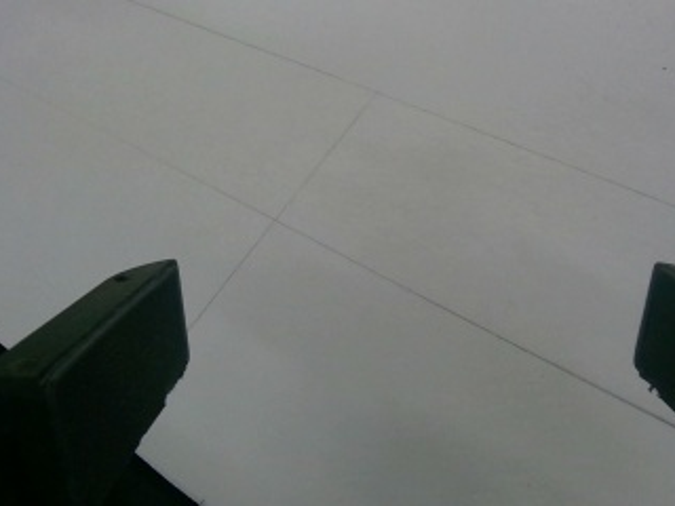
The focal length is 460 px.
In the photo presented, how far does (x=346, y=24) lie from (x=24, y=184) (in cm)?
20.1

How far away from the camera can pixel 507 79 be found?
242mm

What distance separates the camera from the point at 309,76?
26.1 cm

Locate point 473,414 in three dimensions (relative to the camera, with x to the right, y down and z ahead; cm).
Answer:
(5.1, 6.0, 16.8)

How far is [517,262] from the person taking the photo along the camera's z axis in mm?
193

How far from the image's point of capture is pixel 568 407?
16.4 centimetres

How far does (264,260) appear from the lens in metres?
0.21

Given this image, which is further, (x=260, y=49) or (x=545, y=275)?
(x=260, y=49)

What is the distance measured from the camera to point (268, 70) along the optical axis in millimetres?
268

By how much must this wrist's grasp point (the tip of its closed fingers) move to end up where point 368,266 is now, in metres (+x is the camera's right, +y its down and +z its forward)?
(-0.002, 0.000, 0.090)

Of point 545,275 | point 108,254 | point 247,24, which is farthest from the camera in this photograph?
point 247,24

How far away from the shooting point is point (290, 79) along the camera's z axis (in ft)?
0.86

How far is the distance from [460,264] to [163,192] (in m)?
0.15

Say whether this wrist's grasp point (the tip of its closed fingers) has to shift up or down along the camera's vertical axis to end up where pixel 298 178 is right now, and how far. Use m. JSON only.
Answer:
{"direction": "up", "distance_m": 0.044}

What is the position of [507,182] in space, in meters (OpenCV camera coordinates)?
(0.080, -0.033, 0.212)

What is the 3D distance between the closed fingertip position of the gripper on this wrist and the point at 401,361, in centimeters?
7.9

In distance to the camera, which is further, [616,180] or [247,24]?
[247,24]

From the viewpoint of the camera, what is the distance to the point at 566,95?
23.1 centimetres

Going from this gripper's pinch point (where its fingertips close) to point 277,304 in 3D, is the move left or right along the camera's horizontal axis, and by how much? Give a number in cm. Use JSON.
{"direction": "left", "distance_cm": 4.1}

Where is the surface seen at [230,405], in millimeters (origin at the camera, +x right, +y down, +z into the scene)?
(-41, 60, 182)

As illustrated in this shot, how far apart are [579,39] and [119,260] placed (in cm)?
27.0

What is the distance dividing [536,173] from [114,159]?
8.53 inches

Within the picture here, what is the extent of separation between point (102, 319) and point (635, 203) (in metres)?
0.21

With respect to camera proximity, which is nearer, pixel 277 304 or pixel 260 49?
pixel 277 304

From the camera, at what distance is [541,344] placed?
17.6cm

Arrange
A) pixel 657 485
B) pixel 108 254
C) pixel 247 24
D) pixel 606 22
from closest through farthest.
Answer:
1. pixel 657 485
2. pixel 108 254
3. pixel 606 22
4. pixel 247 24

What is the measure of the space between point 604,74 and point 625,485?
199 millimetres
